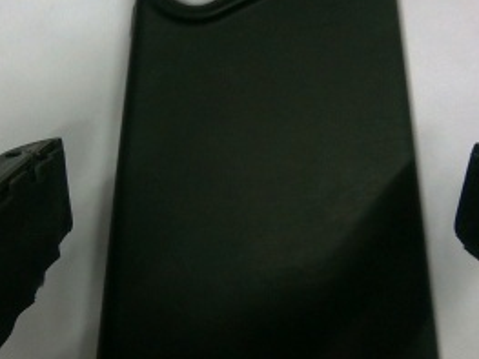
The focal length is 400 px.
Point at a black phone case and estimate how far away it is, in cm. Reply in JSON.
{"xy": [266, 263], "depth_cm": 9.0}
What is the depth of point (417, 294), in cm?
9.3
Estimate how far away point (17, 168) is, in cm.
6.8
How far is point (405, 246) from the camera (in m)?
0.095
